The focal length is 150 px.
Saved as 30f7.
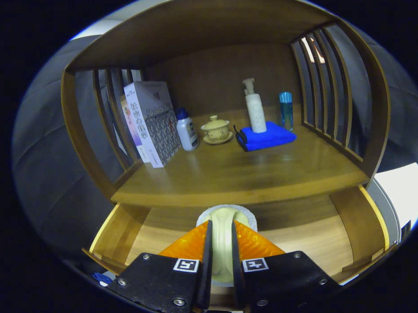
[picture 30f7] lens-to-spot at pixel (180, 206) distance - 0.211 meters
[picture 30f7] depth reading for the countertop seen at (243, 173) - 0.256 meters
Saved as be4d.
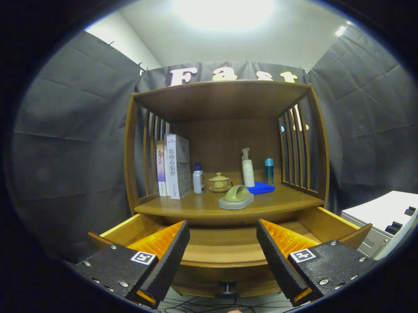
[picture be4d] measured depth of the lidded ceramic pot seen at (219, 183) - 0.527 meters
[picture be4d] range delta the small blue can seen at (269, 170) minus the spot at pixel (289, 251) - 0.465 meters
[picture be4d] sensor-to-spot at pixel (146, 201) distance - 0.409 meters
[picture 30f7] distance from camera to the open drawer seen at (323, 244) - 0.152 meters
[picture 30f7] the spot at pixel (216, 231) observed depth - 0.112 meters
